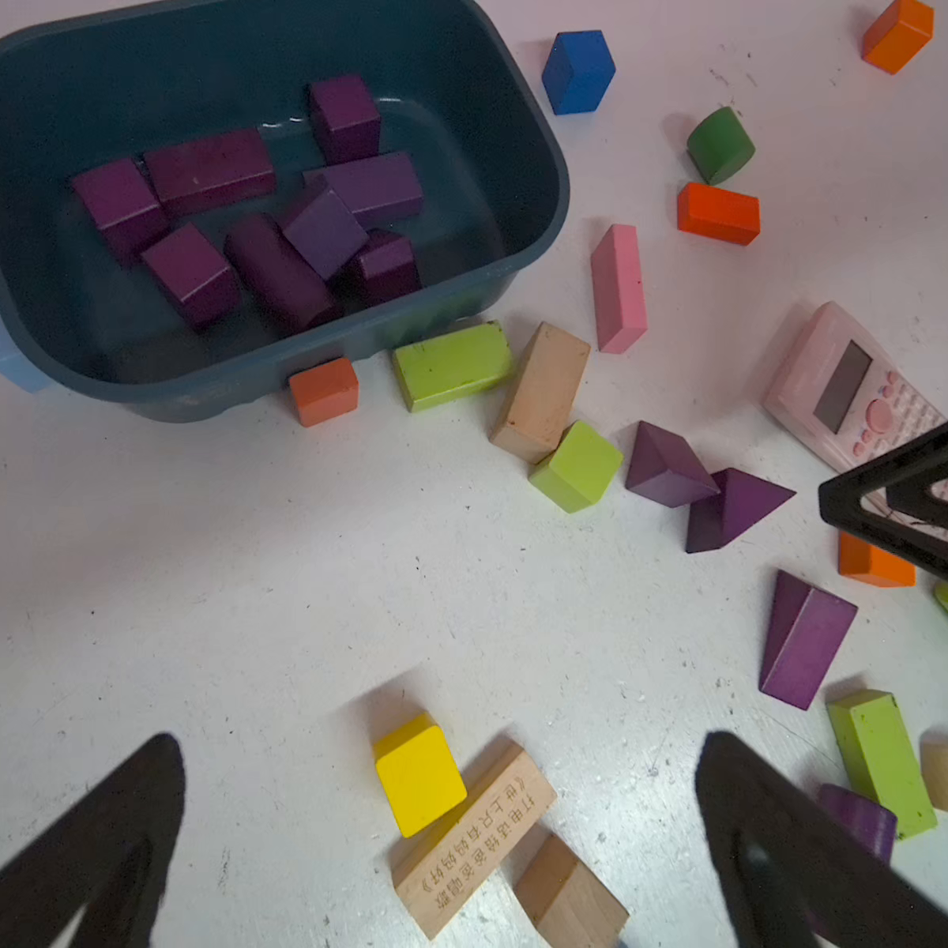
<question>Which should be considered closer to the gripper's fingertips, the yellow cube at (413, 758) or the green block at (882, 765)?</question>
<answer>yellow cube</answer>
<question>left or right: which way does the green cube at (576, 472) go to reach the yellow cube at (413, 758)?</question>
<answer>left</answer>
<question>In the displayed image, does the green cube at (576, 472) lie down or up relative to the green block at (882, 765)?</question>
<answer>up</answer>
